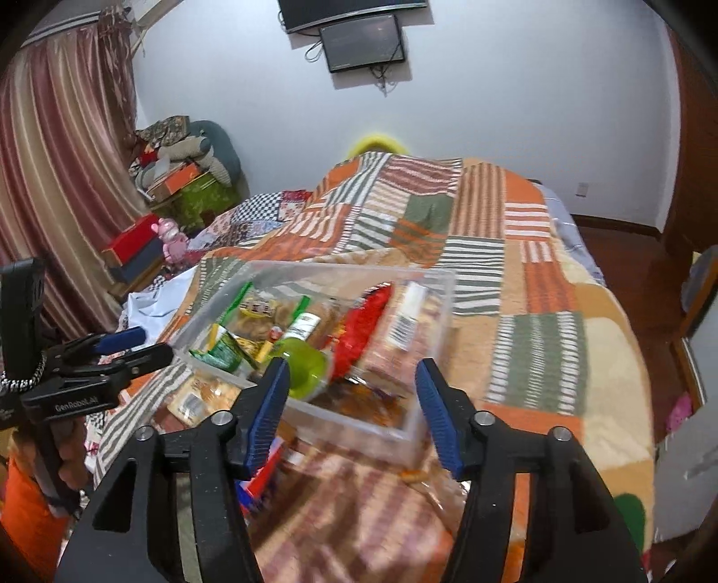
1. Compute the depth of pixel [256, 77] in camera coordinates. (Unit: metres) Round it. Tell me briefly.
It's 1.15 m away.
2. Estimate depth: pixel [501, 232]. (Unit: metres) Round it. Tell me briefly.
That's 0.50 m.
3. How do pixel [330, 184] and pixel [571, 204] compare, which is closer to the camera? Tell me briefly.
The nearer one is pixel [330, 184].
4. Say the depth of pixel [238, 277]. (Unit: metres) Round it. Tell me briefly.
It's 0.32 m away.
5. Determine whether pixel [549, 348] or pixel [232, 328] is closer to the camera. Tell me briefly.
Pixel [549, 348], it seems.
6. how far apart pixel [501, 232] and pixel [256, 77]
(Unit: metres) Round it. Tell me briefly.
I get 1.56 m.
